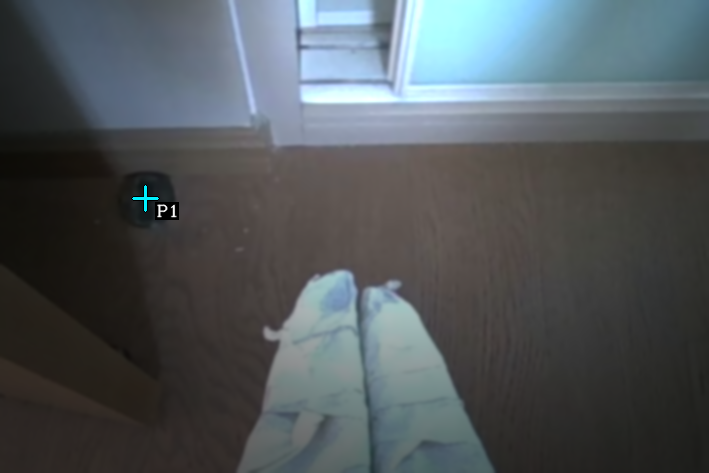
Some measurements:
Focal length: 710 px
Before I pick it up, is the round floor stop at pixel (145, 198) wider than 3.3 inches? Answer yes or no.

No

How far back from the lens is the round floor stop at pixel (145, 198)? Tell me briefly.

Maybe 30.0 inches.

